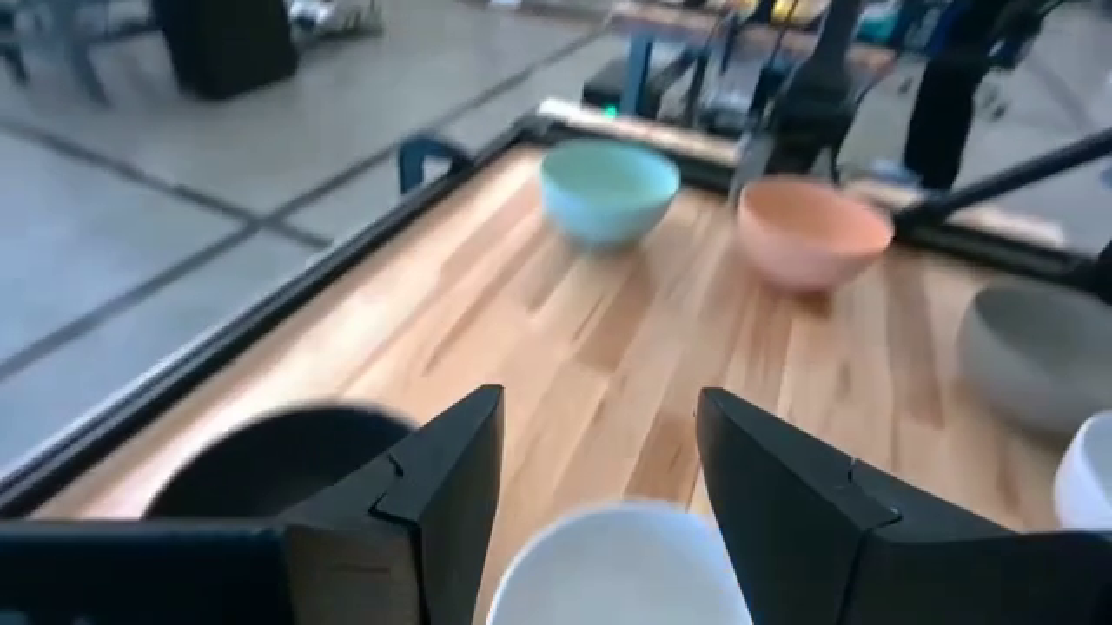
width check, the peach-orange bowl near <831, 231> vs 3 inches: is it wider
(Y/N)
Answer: Y
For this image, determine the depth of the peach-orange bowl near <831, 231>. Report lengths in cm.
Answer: approx. 61.4 centimeters
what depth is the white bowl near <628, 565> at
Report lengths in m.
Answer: approx. 0.299 meters
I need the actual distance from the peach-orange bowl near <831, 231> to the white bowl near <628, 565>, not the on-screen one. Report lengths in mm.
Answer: approx. 468 millimeters
